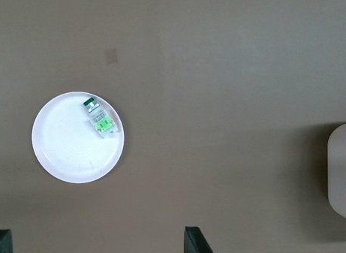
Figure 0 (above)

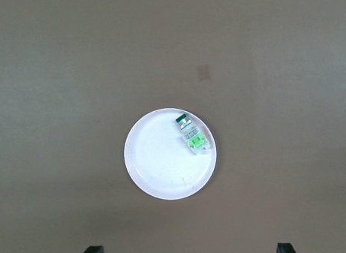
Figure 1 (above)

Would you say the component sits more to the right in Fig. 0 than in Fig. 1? No
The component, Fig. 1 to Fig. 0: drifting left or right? Left
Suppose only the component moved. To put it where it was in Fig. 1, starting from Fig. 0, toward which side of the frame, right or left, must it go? Right
